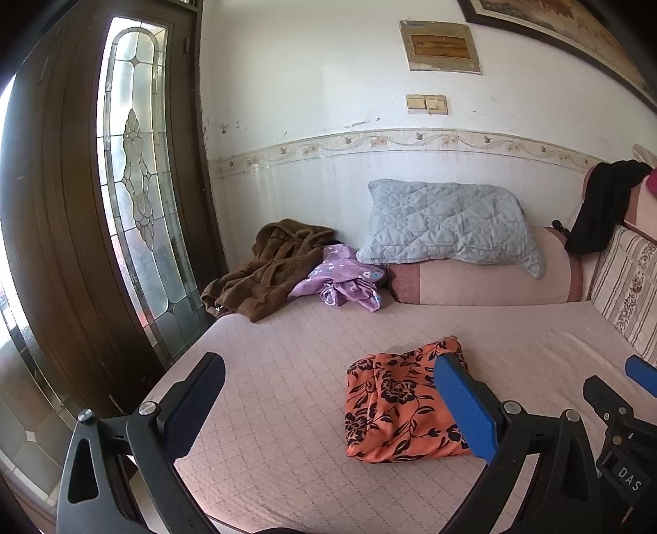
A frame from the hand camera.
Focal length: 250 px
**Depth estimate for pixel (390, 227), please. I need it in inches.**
28.8

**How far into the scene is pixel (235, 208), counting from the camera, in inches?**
47.1

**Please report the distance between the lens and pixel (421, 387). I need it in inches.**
15.1

